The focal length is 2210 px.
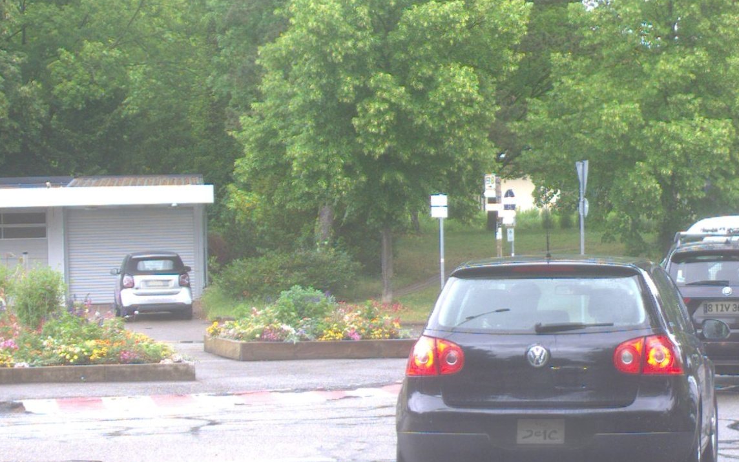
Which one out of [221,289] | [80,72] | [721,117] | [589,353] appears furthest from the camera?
[80,72]

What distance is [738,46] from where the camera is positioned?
5250 cm

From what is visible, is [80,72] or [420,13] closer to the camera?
[420,13]

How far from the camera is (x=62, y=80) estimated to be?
80.2 m

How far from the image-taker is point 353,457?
52.5ft

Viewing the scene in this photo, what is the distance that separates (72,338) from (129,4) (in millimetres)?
51078

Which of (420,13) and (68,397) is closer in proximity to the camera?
(68,397)

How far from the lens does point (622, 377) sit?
11771mm

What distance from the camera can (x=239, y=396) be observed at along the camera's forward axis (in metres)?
23.2

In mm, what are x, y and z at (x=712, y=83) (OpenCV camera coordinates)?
(8177, -3509, 52674)

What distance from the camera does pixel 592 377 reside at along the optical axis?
38.7ft

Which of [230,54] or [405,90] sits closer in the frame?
[405,90]

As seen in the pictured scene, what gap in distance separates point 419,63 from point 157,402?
2664cm

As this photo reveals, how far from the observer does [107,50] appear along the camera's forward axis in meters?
72.3

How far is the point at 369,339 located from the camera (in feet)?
95.7

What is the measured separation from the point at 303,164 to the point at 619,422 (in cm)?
4029

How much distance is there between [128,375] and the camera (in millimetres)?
24643

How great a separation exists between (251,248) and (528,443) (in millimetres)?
47224

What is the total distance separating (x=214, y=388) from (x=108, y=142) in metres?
50.5

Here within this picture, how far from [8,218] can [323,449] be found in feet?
139

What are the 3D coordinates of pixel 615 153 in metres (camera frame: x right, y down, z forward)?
(5.71, -1.78, 51.33)

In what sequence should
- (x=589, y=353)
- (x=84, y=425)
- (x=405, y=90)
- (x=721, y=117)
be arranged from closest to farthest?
(x=589, y=353) → (x=84, y=425) → (x=405, y=90) → (x=721, y=117)

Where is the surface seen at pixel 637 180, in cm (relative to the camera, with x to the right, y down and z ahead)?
(623, -117, 5126)
